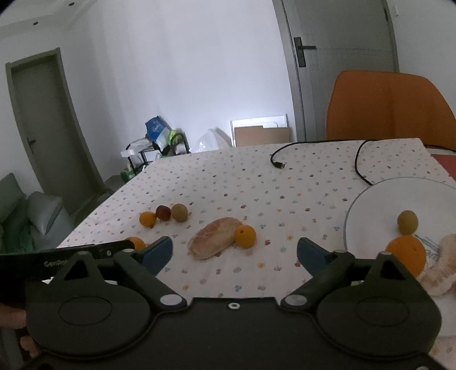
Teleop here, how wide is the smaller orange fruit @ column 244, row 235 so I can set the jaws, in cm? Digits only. 2.4
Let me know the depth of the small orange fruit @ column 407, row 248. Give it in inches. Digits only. 5.2
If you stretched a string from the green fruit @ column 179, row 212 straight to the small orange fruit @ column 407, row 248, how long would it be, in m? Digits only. 0.286
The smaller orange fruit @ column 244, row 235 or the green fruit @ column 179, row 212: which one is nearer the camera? smaller orange fruit
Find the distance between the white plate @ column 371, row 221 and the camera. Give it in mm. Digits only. 191
